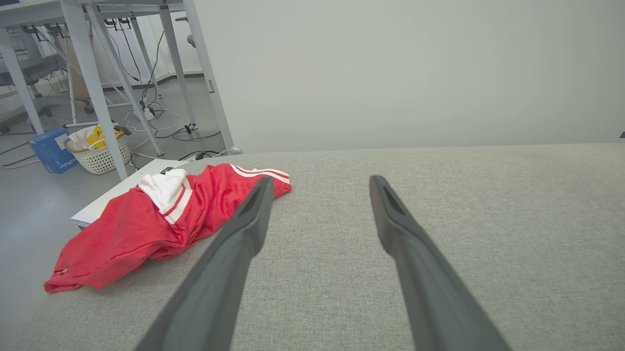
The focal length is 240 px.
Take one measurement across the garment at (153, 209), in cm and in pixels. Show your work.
True size ≈ 9.1 cm
Edges: (139, 185), (179, 254)
Size in the image = sqrt((179 - 139)^2 + (254 - 185)^2) = 80 px
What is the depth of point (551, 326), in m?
0.187
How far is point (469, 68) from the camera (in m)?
0.567
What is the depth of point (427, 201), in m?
0.318
